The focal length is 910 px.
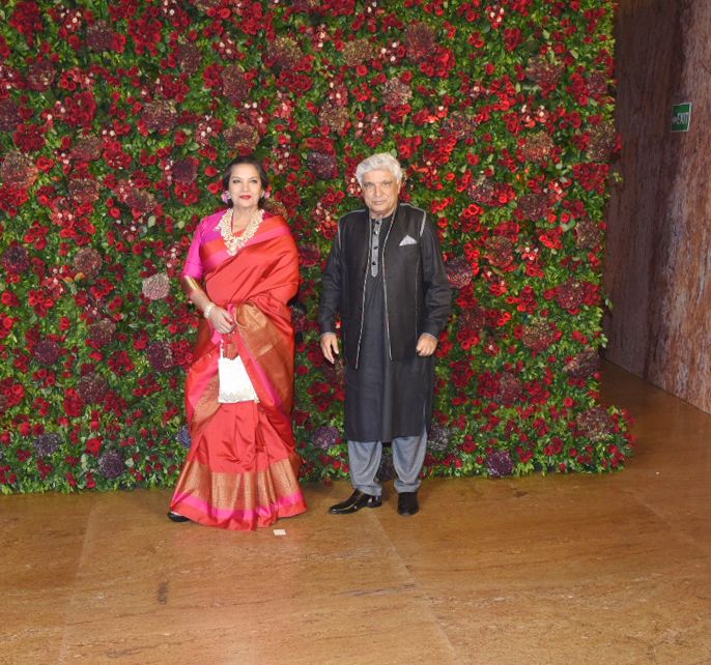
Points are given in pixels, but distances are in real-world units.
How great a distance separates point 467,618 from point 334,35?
2665 millimetres

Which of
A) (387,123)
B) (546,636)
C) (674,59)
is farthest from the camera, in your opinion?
(674,59)

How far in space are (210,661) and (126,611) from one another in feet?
1.55

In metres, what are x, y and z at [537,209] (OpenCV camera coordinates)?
(0.88, -0.60, 4.42)

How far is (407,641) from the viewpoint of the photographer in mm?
3066

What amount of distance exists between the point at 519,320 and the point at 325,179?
3.93ft

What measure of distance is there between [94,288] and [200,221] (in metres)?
0.59

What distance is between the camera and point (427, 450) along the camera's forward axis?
4.62 m

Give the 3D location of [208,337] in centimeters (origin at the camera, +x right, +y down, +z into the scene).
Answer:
(-65, 2, 405)

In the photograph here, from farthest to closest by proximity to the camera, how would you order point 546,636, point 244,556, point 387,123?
point 387,123 > point 244,556 > point 546,636

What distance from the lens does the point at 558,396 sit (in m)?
4.69

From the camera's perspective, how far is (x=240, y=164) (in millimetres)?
3881

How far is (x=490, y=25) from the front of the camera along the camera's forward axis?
14.1 ft

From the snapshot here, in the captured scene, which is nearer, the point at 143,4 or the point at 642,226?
the point at 143,4

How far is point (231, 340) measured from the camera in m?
3.90

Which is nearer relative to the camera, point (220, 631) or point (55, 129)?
point (220, 631)

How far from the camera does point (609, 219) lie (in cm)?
739

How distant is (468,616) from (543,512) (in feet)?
3.54

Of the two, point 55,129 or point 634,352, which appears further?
point 634,352

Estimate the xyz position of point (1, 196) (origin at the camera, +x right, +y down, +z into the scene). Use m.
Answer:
(-1.63, -0.63, 4.19)

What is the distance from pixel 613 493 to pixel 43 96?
129 inches

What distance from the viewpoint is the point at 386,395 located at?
4004 mm

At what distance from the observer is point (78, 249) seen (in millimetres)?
4262
